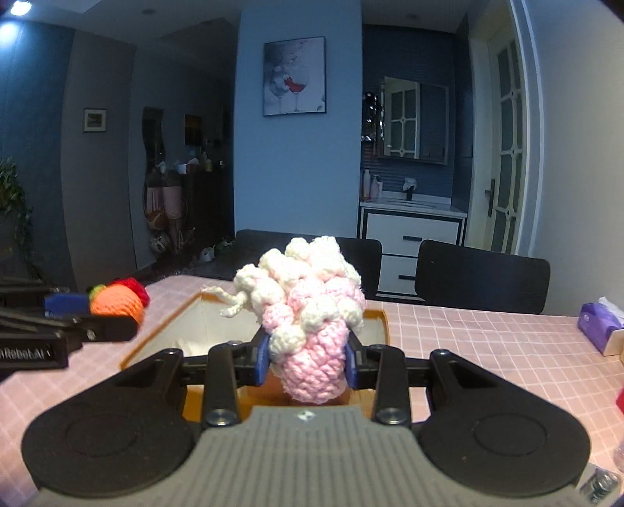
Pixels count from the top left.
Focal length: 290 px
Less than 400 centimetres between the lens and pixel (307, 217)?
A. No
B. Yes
B.
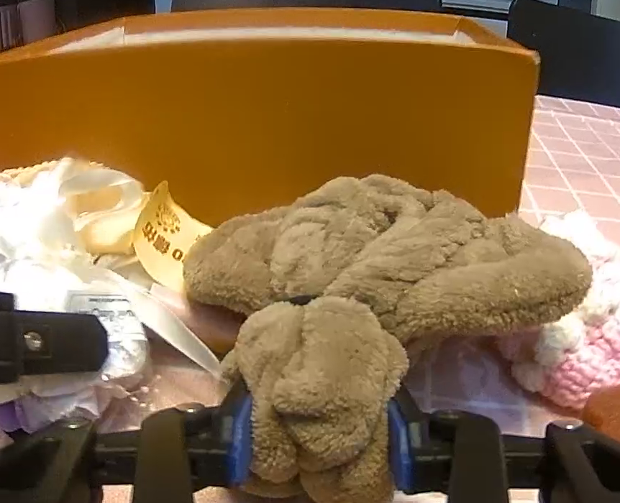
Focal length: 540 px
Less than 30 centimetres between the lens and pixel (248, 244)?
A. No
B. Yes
B.
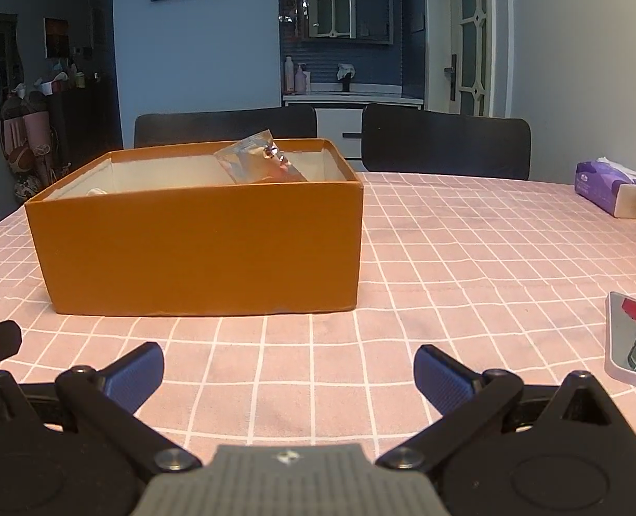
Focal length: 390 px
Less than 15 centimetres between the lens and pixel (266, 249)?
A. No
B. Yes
A.
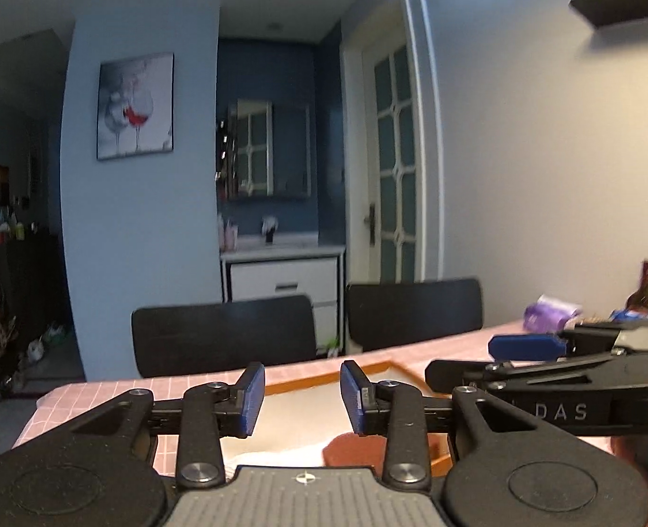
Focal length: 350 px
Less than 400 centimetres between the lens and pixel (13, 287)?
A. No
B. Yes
B.
